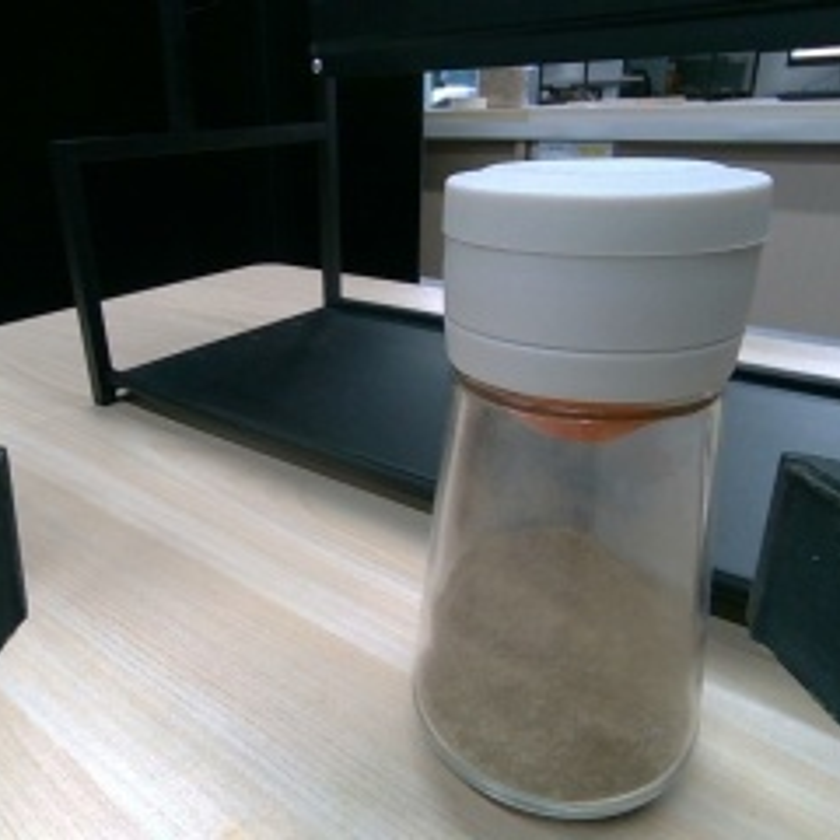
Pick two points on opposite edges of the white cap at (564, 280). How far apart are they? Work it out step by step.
Real size ≈ 5.5 cm
Edge pixels: (446, 280), (754, 280)
Apparent size = 754 − 446 = 308 px
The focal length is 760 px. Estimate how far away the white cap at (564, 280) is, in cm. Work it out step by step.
Distance from the camera = focal length × real size / apparent size = 760 × 5.5 / 308 = 13.6 cm
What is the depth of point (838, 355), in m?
0.45
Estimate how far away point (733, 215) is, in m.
0.13
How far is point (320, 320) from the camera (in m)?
0.51
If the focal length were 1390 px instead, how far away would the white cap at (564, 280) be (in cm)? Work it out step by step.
Distance from the camera = focal length × real size / apparent size = 1390 × 5.5 / 308 = 24.8 cm
